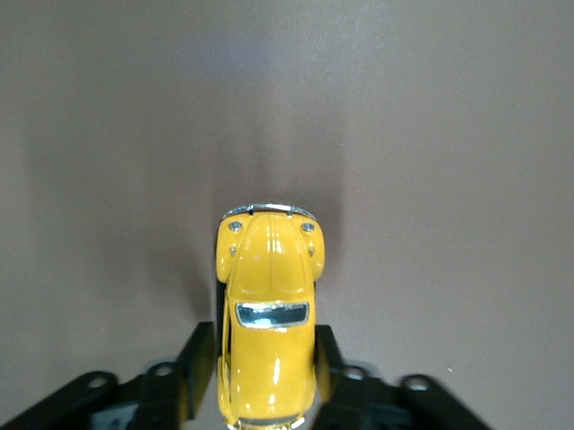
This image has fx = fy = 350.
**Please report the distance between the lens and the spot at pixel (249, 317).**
Approximately 13.6cm.

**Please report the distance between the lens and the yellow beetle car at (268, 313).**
Approximately 13.6cm.

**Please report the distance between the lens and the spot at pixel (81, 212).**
Approximately 15.1cm.

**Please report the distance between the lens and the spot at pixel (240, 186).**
Approximately 15.6cm.

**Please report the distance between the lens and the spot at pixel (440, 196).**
Approximately 16.6cm.

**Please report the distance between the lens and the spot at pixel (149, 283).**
Approximately 15.9cm.

